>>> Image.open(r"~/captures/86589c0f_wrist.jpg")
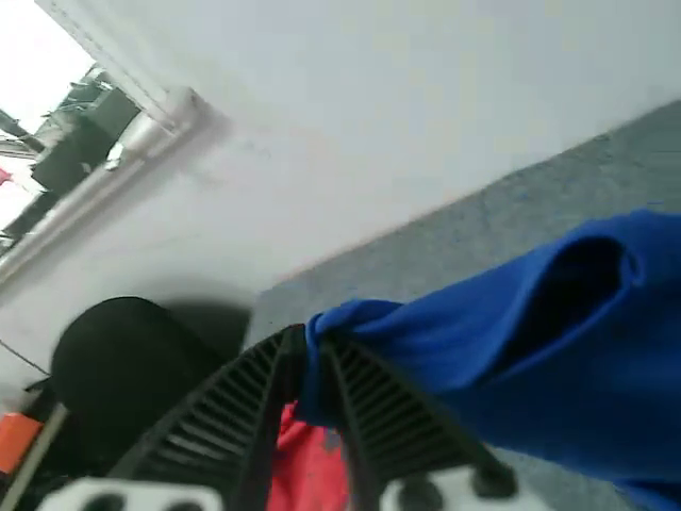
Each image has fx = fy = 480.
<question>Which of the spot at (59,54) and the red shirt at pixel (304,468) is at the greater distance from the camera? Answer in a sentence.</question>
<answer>It would be the spot at (59,54).</answer>
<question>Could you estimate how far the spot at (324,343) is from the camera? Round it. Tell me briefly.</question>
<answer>About 13 centimeters from the camera.</answer>
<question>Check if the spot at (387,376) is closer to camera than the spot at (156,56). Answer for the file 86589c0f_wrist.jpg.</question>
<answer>Yes.</answer>
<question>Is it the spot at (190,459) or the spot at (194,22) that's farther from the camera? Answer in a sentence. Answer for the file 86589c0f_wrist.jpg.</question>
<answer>That would be the spot at (194,22).</answer>
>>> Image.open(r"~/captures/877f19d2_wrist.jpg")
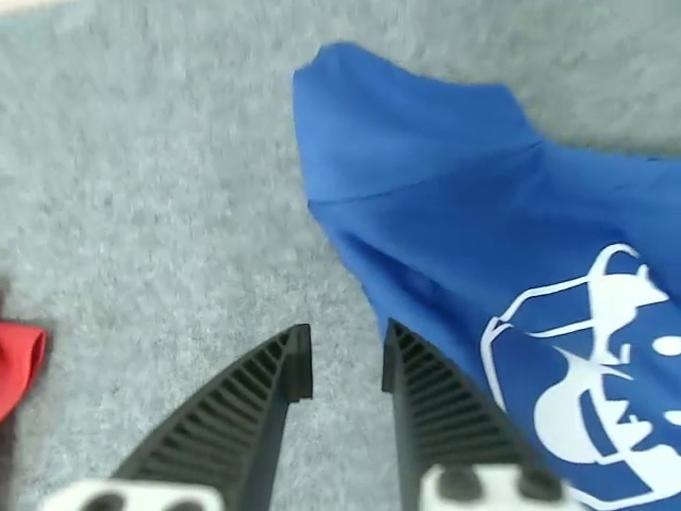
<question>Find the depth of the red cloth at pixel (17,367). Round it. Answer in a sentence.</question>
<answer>I'd estimate 25 centimeters.</answer>
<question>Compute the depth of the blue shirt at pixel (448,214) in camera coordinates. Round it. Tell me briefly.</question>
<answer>24 centimeters from the camera.</answer>
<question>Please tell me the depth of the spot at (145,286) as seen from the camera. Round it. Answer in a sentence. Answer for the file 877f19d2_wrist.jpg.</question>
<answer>The spot at (145,286) sits about 26 centimeters away.</answer>
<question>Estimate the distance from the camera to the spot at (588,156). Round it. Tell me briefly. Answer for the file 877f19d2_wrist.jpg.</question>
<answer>Estimated at 24 centimeters.</answer>
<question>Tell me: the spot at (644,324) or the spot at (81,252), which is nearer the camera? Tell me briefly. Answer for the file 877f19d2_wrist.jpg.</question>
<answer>The spot at (644,324), it seems.</answer>
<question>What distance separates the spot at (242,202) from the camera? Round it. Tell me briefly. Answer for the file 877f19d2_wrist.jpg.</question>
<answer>Estimated at 26 centimeters.</answer>
